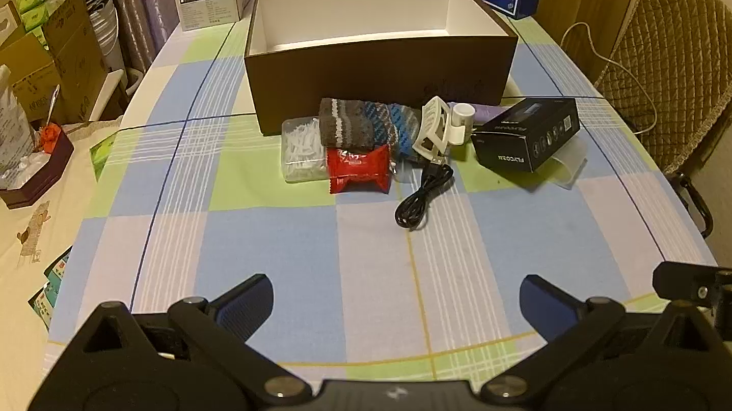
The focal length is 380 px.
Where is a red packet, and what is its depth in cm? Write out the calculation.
Location: (358, 170)
Edges: (328, 172), (391, 168)
Size in pixels = sqrt((391 - 328)**2 + (172 - 168)**2) = 63 px
Physical size ~ 6.8 cm
Distance = focal length * physical size / size in pixels = 380 * 6.8 / 63 = 41.0 cm
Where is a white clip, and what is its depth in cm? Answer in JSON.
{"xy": [436, 130], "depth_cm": 41.7}
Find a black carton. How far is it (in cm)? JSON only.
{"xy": [527, 133], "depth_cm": 38.0}
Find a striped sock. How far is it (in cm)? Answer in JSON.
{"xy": [347, 123], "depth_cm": 41.2}
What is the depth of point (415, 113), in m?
0.469
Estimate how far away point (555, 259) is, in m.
0.364
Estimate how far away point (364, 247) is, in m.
0.367
